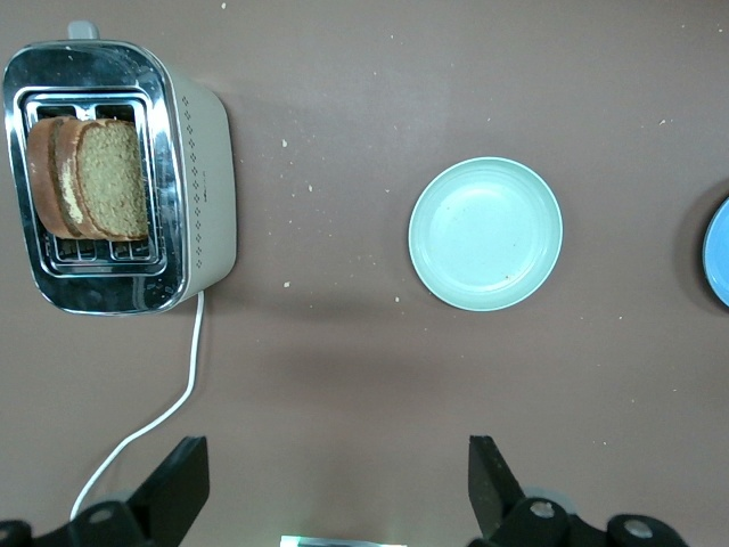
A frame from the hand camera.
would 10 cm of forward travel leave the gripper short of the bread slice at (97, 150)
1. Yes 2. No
1
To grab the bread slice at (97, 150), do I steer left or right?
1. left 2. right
1
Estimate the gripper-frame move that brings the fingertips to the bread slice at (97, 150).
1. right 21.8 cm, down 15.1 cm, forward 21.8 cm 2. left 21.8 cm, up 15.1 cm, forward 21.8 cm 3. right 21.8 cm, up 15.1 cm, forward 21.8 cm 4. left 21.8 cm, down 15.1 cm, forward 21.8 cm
2
